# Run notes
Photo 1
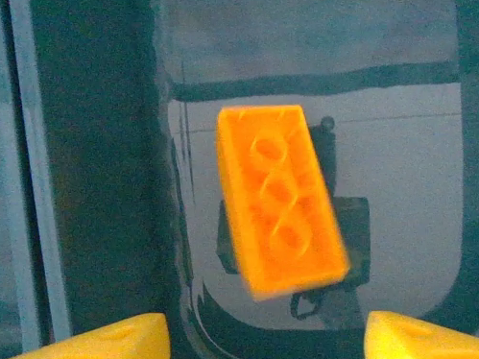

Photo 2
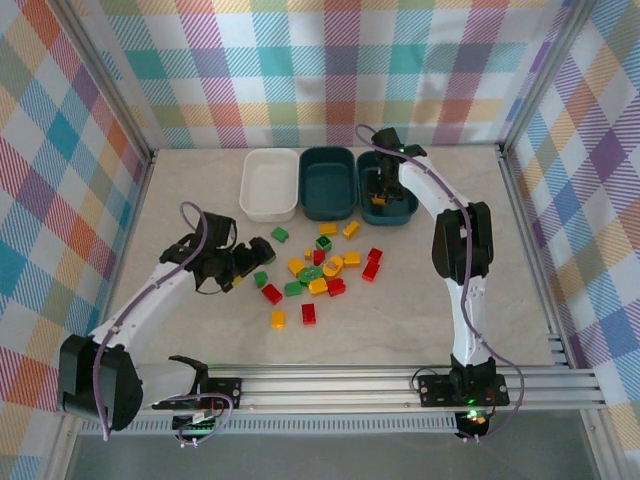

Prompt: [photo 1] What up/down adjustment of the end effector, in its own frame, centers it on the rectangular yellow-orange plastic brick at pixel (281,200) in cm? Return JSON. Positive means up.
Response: {"up_cm": 1.7}

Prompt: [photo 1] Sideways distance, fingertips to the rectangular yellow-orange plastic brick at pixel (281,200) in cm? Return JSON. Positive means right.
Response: {"right_cm": 0.5}

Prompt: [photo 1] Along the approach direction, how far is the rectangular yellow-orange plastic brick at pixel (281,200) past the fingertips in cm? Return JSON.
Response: {"estimate_cm": 3.8}

